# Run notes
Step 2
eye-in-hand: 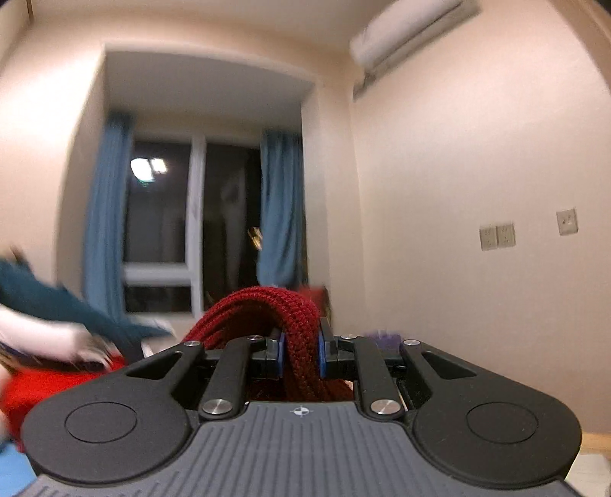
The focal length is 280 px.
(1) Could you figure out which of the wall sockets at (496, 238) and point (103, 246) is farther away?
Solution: Point (103, 246).
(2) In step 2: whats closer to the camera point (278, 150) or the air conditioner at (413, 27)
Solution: The air conditioner at (413, 27).
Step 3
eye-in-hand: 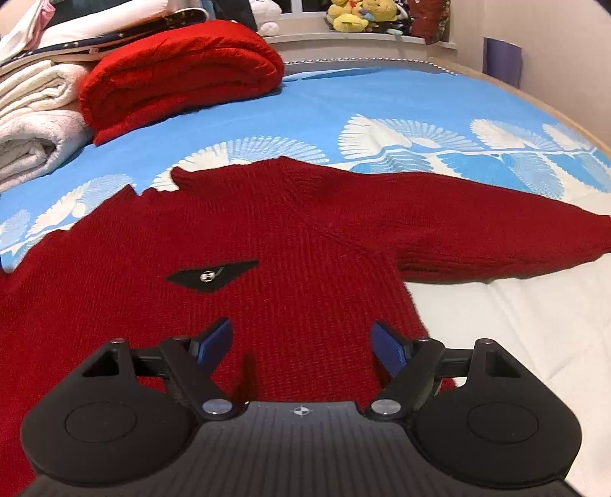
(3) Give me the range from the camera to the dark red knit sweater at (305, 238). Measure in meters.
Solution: About 0.26 metres.
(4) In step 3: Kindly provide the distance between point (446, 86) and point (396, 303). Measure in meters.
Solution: About 0.87 metres.
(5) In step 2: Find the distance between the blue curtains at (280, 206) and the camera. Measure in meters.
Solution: About 2.24 metres.
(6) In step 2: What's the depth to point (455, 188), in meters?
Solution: About 1.14 metres.
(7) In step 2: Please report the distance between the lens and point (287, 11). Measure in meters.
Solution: About 1.44 metres.
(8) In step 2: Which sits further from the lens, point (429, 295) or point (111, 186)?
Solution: Point (111, 186).
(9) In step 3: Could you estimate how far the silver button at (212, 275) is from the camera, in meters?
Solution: About 0.24 metres.
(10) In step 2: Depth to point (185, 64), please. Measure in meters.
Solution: About 1.48 metres.
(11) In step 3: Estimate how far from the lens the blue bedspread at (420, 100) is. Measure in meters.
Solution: About 0.60 metres.
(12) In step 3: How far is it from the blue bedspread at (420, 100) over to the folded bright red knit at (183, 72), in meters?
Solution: About 0.60 metres.
